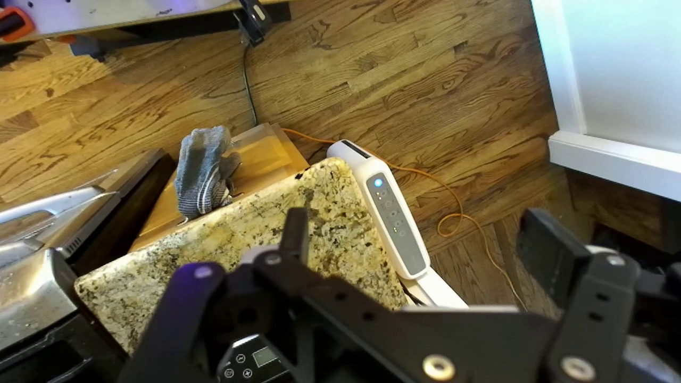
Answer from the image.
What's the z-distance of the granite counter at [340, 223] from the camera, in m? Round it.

0.63

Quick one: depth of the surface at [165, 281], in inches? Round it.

23

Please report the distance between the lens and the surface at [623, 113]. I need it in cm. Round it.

150

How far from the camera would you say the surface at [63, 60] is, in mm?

1292

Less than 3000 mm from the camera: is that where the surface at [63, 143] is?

Yes

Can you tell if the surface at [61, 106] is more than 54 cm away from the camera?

Yes

